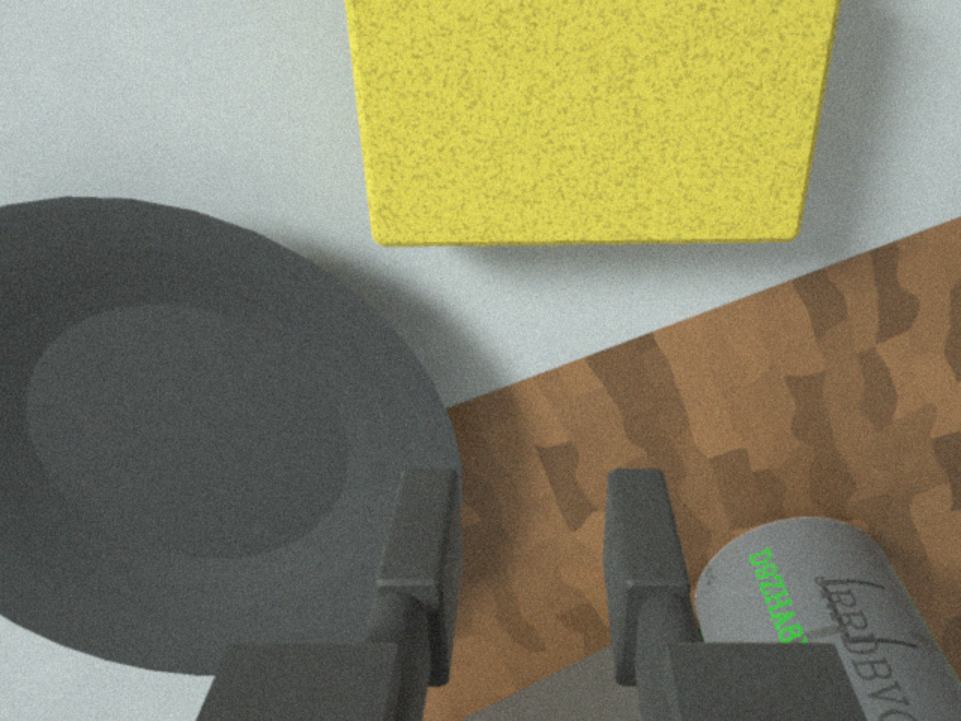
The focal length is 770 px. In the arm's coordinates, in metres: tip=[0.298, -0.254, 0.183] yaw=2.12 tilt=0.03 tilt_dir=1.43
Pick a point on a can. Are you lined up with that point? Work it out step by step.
Can: pixel (837, 604)
Going straight down, the gripper lands at: (523, 243)
Error right in the image: about 0.098 m
Error up in the image: about -0.115 m
Image right, in the arm's axes = (cos(yaw), sin(yaw)) = (cos(2.12), sin(2.12)) = (-0.522, 0.853)
Image up, in the arm's axes = (-sin(yaw), cos(yaw)) = (-0.853, -0.522)
Move = error right * image right + error up * image up = 0.098 * (-0.522, 0.853) + (-0.115) * (-0.853, -0.522) = (0.047, 0.144) m
New position = tip + move = (0.298, -0.254) + (0.047, 0.144) = (0.345, -0.110) m
Distance to move = sqrt(0.047^2 + 0.144^2) = 0.151 m
Lined up (within 0.02 m)? 0.151 >= 0.02, so no
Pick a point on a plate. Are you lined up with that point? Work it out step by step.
Plate: pixel (153, 430)
Going straight down, the gripper lands at: (523, 243)
Error right in the image: about -0.120 m
Error up in the image: about -0.074 m
Image right, in the arm's axes = (cos(yaw), sin(yaw)) = (cos(2.12), sin(2.12)) = (-0.522, 0.853)
Image up, in the arm's axes = (-sin(yaw), cos(yaw)) = (-0.853, -0.522)
Move = error right * image right + error up * image up = -0.120 * (-0.522, 0.853) + (-0.074) * (-0.853, -0.522) = (0.126, -0.064) m
New position = tip + move = (0.298, -0.254) + (0.126, -0.064) = (0.424, -0.318) m
Distance to move = sqrt(0.126^2 + (-0.064)^2) = 0.141 m
Lined up (within 0.02 m)? 0.141 >= 0.02, so no
